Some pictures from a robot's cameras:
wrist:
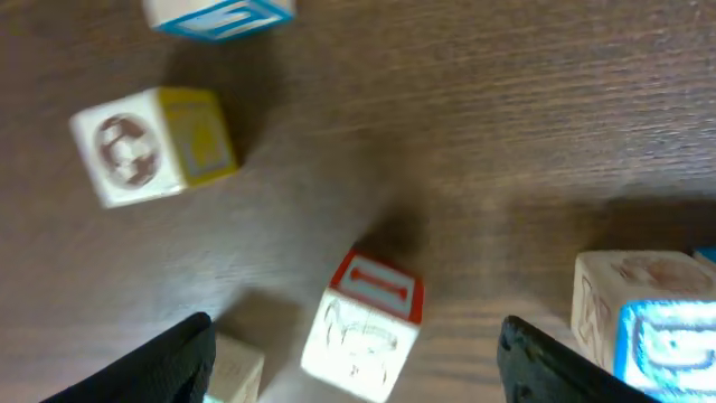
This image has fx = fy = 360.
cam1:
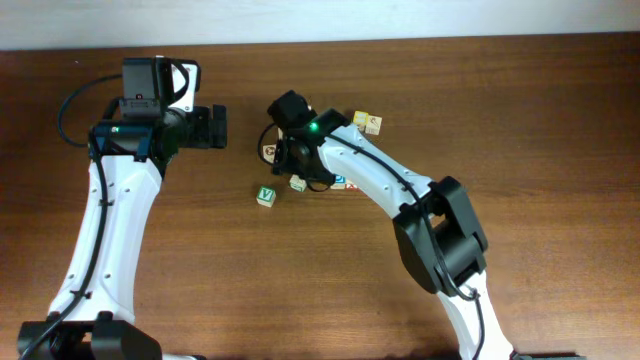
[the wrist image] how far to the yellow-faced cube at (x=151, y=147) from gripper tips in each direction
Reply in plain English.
Relative to the gripper's fingertips, the yellow-faced cube at (x=151, y=147) is positioned 6 cm to the left, 4 cm up and 3 cm forward.
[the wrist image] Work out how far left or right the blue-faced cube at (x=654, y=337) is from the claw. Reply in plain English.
For the fingers to line up with the blue-faced cube at (x=654, y=337), the hand should shift 7 cm to the right.
